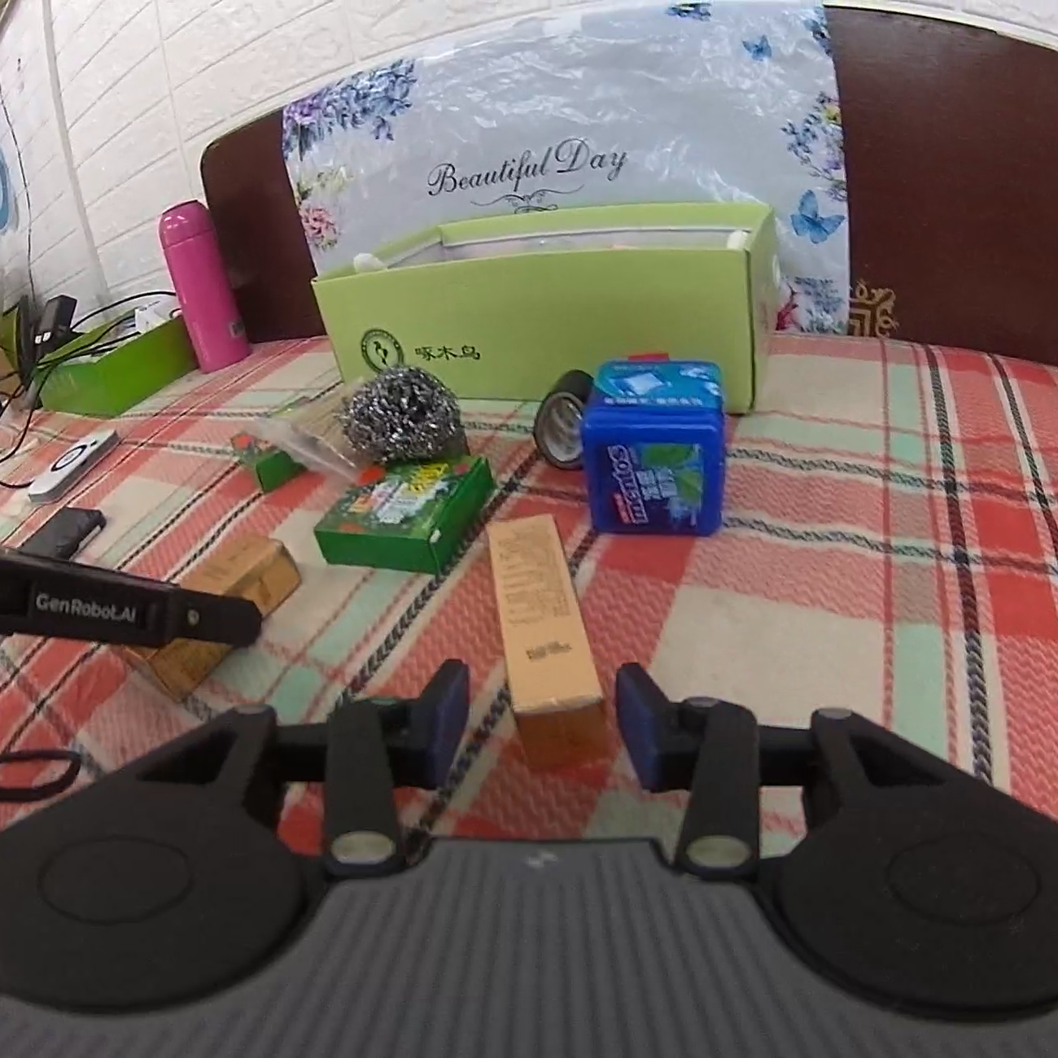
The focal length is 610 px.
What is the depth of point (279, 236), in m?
0.54
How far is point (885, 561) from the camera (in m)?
0.21
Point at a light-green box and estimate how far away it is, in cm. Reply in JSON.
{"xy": [499, 306], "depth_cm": 31.6}
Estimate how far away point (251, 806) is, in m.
0.07
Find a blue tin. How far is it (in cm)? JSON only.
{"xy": [653, 420], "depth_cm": 21.3}
